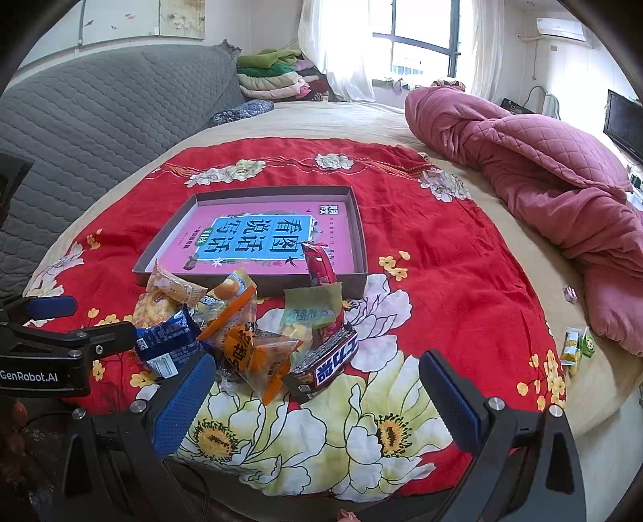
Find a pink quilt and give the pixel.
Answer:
[542, 192]

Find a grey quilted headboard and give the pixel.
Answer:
(100, 112)

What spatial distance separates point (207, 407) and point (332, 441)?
0.11 meters

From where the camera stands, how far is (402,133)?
858mm

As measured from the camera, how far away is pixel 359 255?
29.9 cm

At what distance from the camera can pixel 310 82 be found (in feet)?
5.63

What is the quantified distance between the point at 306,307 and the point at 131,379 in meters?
0.20

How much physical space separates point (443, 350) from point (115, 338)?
0.874ft

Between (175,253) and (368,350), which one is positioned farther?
(175,253)

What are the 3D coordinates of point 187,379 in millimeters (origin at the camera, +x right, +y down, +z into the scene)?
(-52, 39, 83)

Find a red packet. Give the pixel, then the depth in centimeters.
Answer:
(319, 266), 22.8 centimeters

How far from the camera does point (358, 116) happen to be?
1.05 m

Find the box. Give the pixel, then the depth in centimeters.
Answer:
(268, 286), 26.5 centimeters

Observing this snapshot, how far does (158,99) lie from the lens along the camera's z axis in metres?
0.68

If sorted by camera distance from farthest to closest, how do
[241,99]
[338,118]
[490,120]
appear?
[241,99] → [338,118] → [490,120]

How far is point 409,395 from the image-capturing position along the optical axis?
0.19 metres

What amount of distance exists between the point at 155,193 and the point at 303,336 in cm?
53.6

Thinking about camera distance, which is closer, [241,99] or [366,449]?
[366,449]

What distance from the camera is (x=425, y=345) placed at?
8.56 inches

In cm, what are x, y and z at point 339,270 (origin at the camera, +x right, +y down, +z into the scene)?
(2.5, -1.2, 29.7)

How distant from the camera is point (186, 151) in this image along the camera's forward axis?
67.5cm

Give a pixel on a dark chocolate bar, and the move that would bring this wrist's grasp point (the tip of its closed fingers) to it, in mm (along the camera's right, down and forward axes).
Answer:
(325,363), offset (4, 29, 60)
